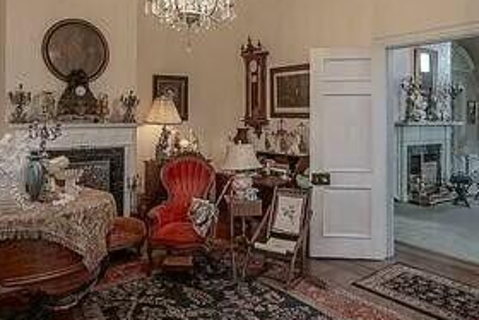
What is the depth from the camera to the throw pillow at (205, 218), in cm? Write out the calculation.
Edges: (203, 198), (203, 237)
Physical size across the view ≈ 36.6 cm
Apparent size = 237 − 198 = 39 px
Focal length ≈ 410 px
Distance = focal length × physical size ÷ apparent size = 410 × 36.6 ÷ 39 = 384.8 cm
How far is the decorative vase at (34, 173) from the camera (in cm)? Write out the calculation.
Edges: (36, 151), (34, 201)
Physical size across the view ≈ 31.8 cm
Apparent size = √((36 − 34)² + (201 − 151)²) = 50 px
Distance = focal length × physical size ÷ apparent size = 410 × 31.8 ÷ 50 = 260.8 cm
